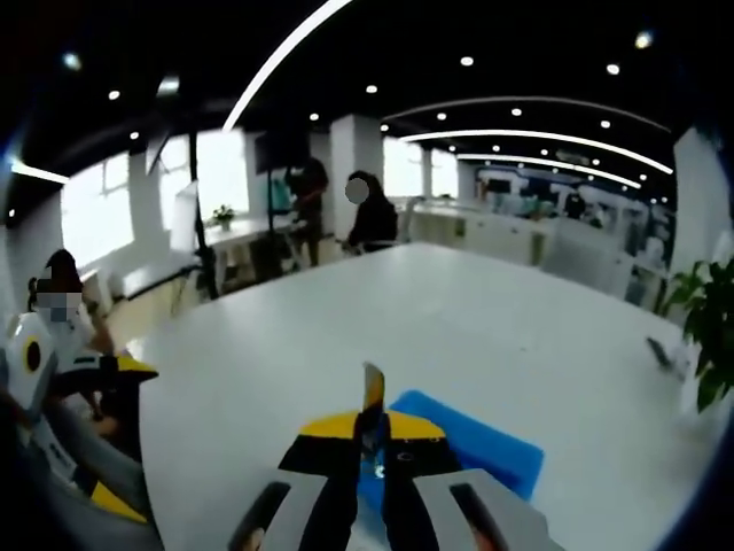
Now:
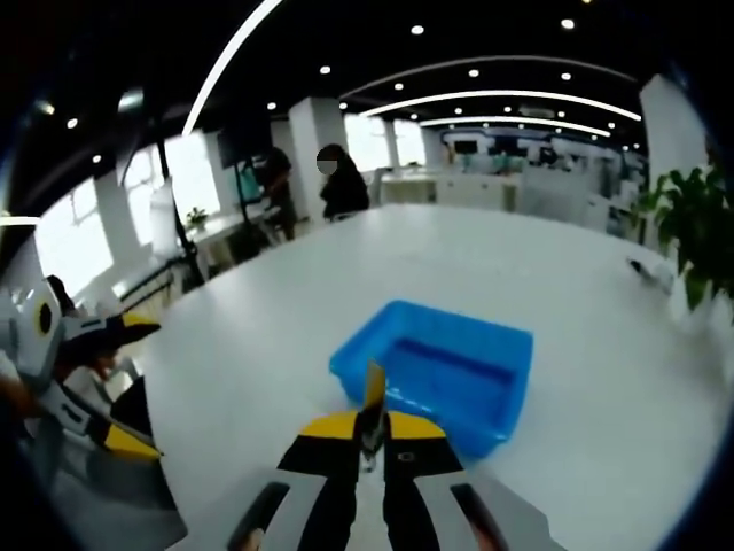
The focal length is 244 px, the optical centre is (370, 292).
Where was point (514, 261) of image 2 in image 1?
[535, 333]
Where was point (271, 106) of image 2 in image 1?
[313, 116]
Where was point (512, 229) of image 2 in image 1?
[537, 290]
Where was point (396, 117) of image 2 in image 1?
[434, 146]
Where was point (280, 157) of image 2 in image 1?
[317, 168]
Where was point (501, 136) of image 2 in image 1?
[535, 178]
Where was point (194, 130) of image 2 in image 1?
[235, 126]
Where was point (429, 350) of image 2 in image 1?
hidden
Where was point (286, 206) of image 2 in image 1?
[314, 221]
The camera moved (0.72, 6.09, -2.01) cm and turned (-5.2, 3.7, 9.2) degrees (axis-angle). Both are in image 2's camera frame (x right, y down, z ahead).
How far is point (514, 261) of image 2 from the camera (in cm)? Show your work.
Same point in image 1: (535, 333)
Lens distortion: too large to triangulate
Estimated depth ≈ 46.4 cm
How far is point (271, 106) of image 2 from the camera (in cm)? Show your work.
Same point in image 1: (313, 116)
Lens distortion: too large to triangulate
Estimated depth ≈ 297.6 cm
